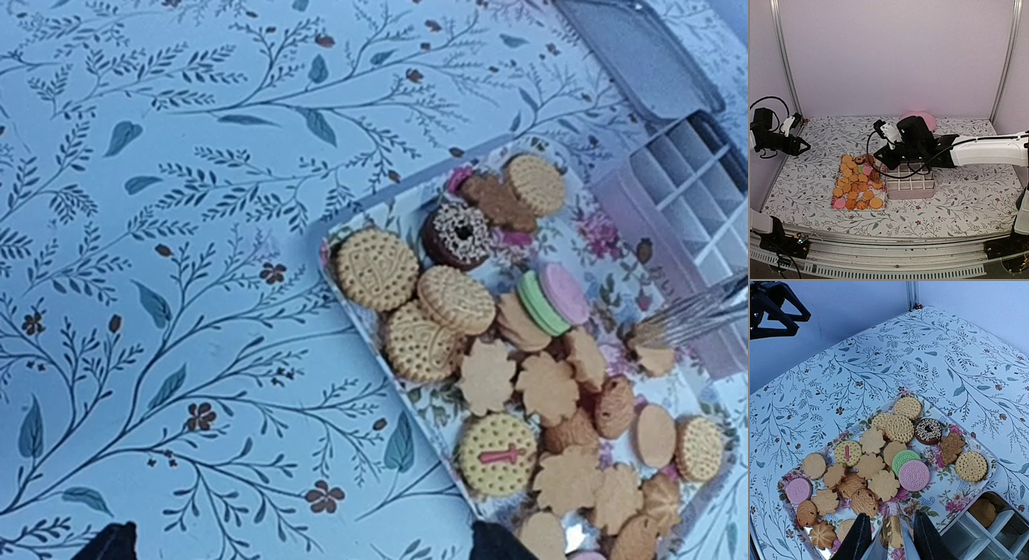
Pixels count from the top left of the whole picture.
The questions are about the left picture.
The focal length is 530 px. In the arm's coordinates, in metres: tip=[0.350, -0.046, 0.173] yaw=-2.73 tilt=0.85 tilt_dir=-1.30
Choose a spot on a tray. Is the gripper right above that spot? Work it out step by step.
Tray: at (345, 292)
Spot straight below the gripper: (250, 517)
Offset right in the picture ≈ 0.048 m
Offset up in the picture ≈ 0.121 m
Picture right, in the arm's axes = (cos(yaw), sin(yaw)) = (cos(-2.73), sin(-2.73)) = (-0.916, -0.400)
Picture up, in the arm's axes = (-sin(yaw), cos(yaw)) = (0.400, -0.916)
Move = offset right * picture right + offset up * picture up = 0.048 * (-0.916, -0.400) + 0.121 * (0.400, -0.916) = (0.004, -0.130) m
Target = tip + move = (0.350, -0.046) + (0.004, -0.130) = (0.354, -0.176) m
Length of the move = sqrt(0.004^2 + (-0.130)^2) = 0.130 m
Lined up (within 0.02 m)? 0.130 >= 0.02, so no
